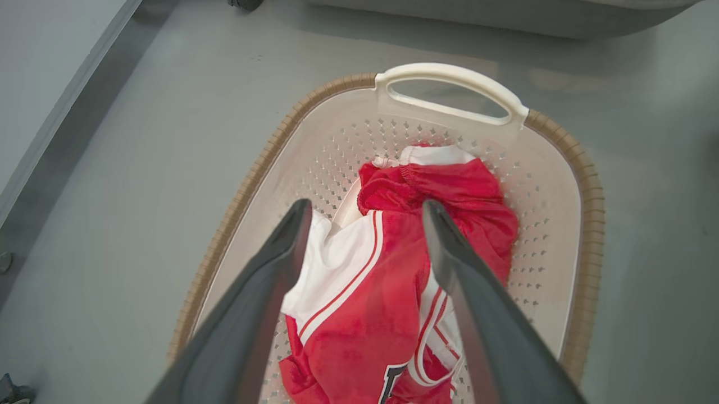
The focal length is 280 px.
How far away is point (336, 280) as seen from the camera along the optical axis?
267mm

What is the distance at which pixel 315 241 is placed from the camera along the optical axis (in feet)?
0.865

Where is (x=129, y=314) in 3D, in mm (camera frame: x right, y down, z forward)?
(-316, 166, 364)

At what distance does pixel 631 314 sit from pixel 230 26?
71.4 centimetres

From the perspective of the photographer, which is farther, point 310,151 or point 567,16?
point 567,16

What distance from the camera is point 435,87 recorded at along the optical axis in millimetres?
379

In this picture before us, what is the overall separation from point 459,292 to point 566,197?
16.8 centimetres

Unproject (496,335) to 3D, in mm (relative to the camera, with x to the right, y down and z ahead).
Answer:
(31, 32, 61)

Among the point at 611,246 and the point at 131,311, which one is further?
the point at 131,311

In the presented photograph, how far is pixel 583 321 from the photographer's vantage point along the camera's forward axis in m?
0.152

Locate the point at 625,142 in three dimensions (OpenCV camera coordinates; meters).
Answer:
(0.319, -0.062, 0.318)

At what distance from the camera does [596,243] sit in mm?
163

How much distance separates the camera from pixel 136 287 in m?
0.374

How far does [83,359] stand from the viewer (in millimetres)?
356

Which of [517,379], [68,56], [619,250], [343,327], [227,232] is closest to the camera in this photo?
[517,379]

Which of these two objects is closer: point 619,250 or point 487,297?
point 487,297

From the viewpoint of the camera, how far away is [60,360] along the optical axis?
361 mm

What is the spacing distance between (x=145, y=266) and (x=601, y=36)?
26.07 inches

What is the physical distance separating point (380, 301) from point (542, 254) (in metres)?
0.138

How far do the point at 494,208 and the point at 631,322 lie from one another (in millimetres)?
195

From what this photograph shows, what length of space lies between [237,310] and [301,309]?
230 millimetres

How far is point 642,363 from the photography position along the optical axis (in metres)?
0.258

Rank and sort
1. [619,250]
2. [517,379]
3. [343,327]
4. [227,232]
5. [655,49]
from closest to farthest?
[517,379]
[227,232]
[343,327]
[619,250]
[655,49]
